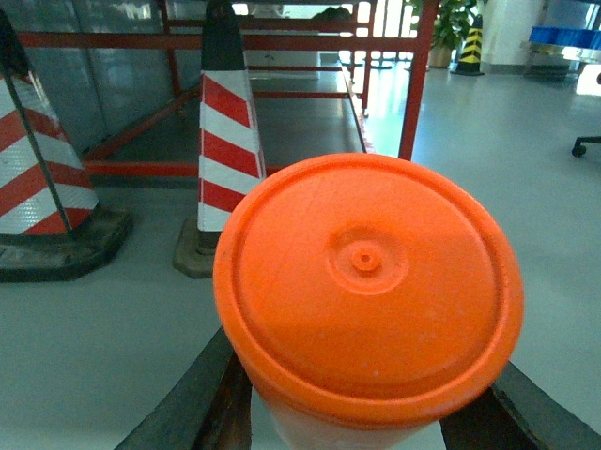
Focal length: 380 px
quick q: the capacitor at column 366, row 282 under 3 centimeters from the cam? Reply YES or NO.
NO.

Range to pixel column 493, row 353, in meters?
0.060

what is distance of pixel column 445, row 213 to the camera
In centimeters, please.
6.5

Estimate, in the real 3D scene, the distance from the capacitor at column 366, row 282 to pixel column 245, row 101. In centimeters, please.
97.3

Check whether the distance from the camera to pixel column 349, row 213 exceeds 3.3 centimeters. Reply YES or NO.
YES.

